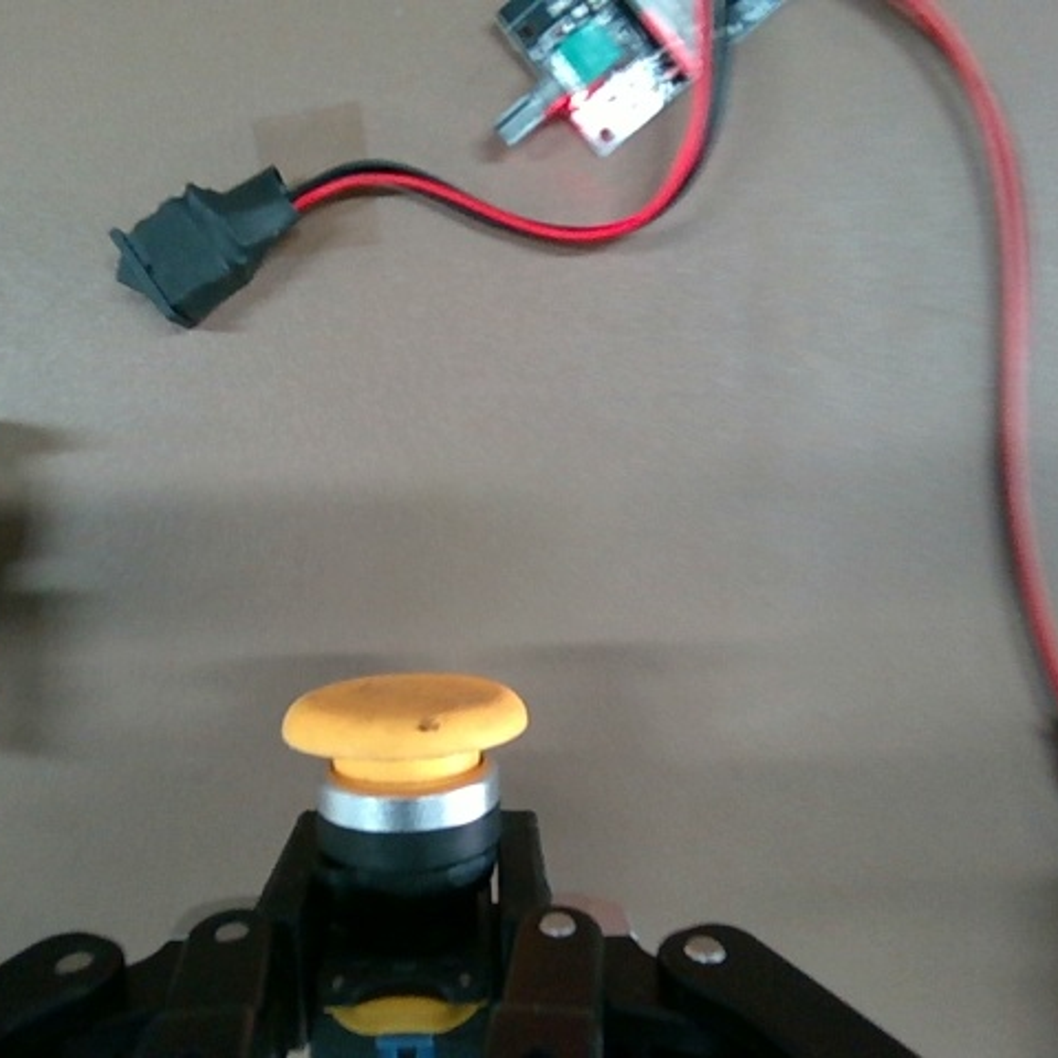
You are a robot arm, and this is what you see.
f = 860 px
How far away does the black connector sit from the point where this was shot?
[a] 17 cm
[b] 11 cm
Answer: a
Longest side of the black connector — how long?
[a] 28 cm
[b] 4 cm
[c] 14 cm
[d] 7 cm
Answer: b
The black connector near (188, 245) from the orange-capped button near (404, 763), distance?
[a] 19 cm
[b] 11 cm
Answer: b
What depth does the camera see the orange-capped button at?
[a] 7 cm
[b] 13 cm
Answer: b
